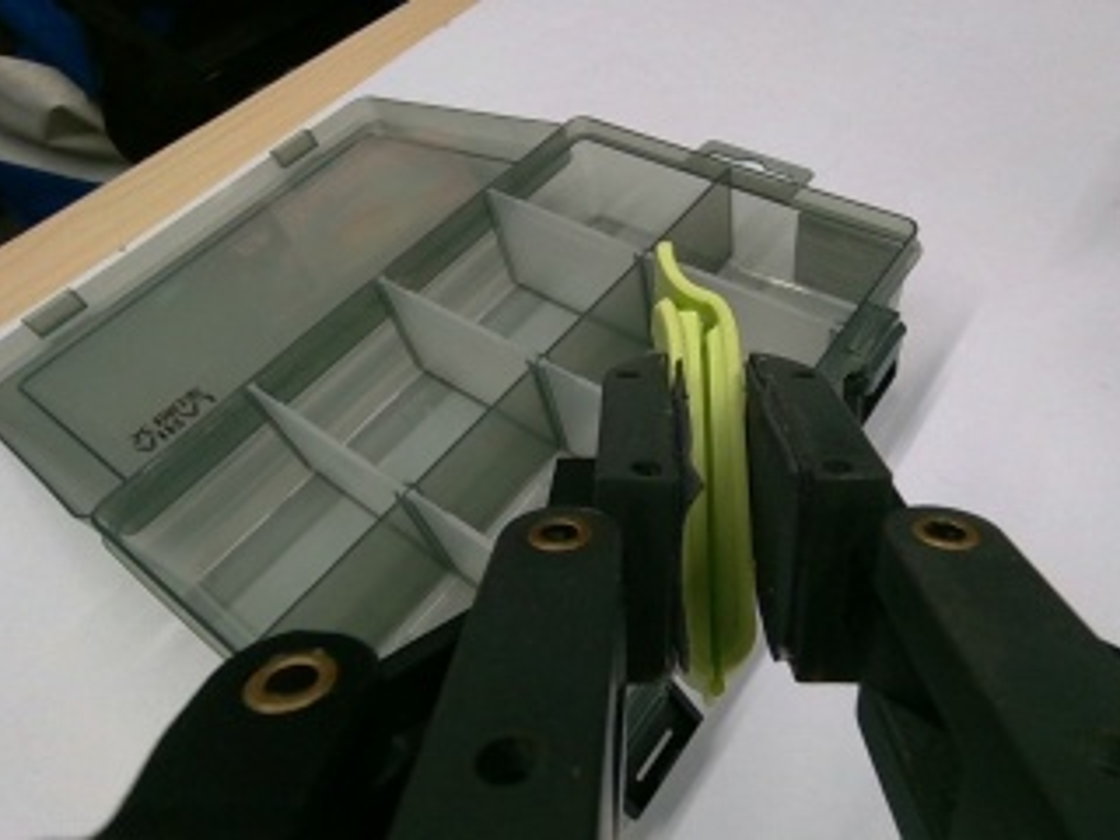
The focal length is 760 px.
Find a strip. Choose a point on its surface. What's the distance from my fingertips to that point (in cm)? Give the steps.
Where the fingertips would meet: pixel (726, 433), depth ≈ 11.2 cm
Strip: pixel (712, 509), depth ≈ 9.3 cm
Ahead = object depth - fingertip depth = 9.3 - 11.2 = -1.9 cm
Right of the fingertips ≈ -0.3 cm
Down from the fingertips ≈ 0.9 cm
Distance = √(ahead² + right² + down²) = √((-1.9)² + (-0.3)² + 0.9²) = 2.1 cm
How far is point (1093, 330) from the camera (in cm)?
24.3
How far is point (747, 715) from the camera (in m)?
0.18
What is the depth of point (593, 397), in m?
0.20
